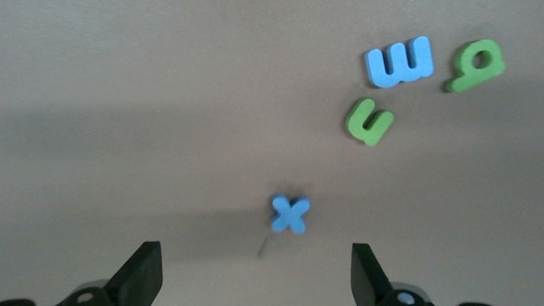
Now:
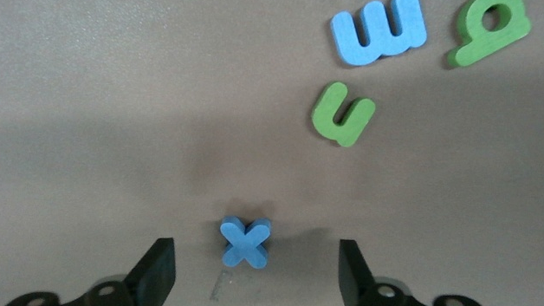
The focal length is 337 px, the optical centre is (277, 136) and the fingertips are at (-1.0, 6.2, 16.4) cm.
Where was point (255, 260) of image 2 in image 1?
[296, 228]
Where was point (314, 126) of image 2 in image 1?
[349, 130]
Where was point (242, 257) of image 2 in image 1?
[286, 224]
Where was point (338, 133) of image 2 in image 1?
[365, 135]
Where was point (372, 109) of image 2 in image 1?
[391, 119]
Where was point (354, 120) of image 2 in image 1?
[377, 126]
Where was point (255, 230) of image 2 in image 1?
[298, 204]
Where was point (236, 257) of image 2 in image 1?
[282, 225]
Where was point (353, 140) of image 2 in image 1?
[376, 141]
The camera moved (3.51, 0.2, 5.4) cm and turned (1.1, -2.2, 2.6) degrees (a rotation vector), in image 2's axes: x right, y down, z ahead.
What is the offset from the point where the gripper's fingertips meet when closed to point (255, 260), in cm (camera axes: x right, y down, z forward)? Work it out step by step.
In image 1: (296, 228)
Lens distortion: small
With the camera's turn undone = (296, 228) rotated by (-1.1, 2.2, -2.6) degrees = (313, 234)
Disparity in x = 313 - 255 = 58 px
Pixels from centre = 313 - 277 = 36 px
Depth = (focal length · move right - pixels from centre · move ahead) / disparity = (337 · 3.51 - 36 · 5.4) / 58 = (1182.87 - 194.4) / 58 = 988.47 / 58 = 17.0 cm
Right of the camera = (x - centre x) · depth / focal length = (255 - 277) · 17.0 / 337 = -1.1 cm
Down from the camera = (y - centre y) · depth / focal length = (260 - 136) · 17.0 / 337 = 6.3 cm
Offset = (right, down, depth) - fingertips = (-1.1, 6.3, 17.0) - (-1.0, 6.2, 16.4) = (-0.1, 0.1, 0.6) cm
If I closed now, would that point be between the fingertips? maybe
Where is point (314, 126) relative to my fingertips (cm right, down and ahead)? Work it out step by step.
In image 1: (349, 130)
Lens distortion: small
With the camera's turn undone = (349, 130) rotated by (-1.1, 2.2, -2.6) degrees = (362, 133)
Disparity in x = 362 - 314 = 48 px
Pixels from centre = 362 - 277 = 85 px
Depth = (focal length · move right - pixels from centre · move ahead) / disparity = (337 · 3.51 - 85 · 5.4) / 48 = (1182.87 - 459) / 48 = 723.87 / 48 = 15.1 cm
Right of the camera = (x - centre x) · depth / focal length = (314 - 277) · 15.1 / 337 = 1.7 cm
Down from the camera = (y - centre y) · depth / focal length = (126 - 136) · 15.1 / 337 = -0.4 cm
Offset = (right, down, depth) - fingertips = (1.7, -0.4, 15.1) - (-1.0, 6.2, 16.4) = (2.7, -6.6, -1.3) cm
If I closed now, would that point be between the fingertips? no
